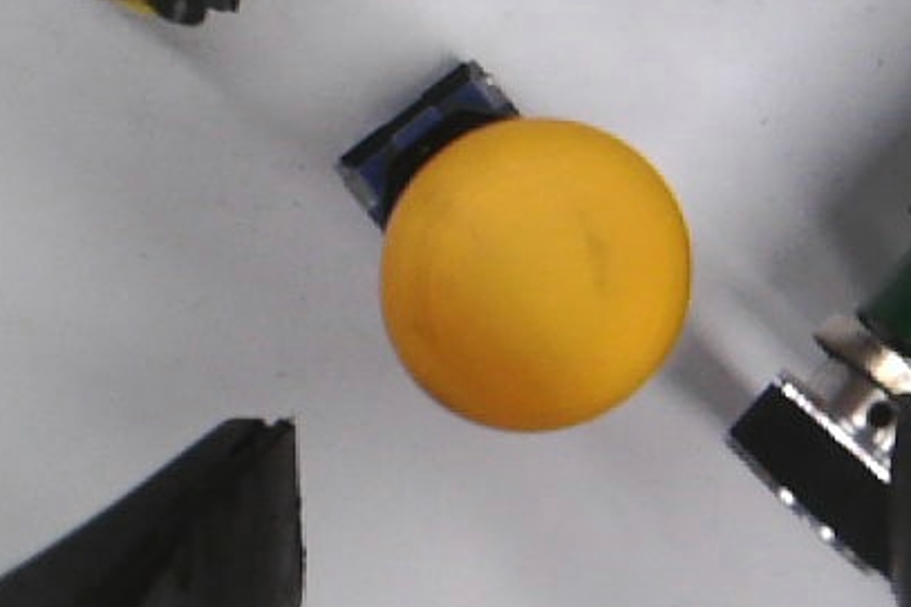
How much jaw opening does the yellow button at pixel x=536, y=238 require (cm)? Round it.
4
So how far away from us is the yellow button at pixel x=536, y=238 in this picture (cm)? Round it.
13
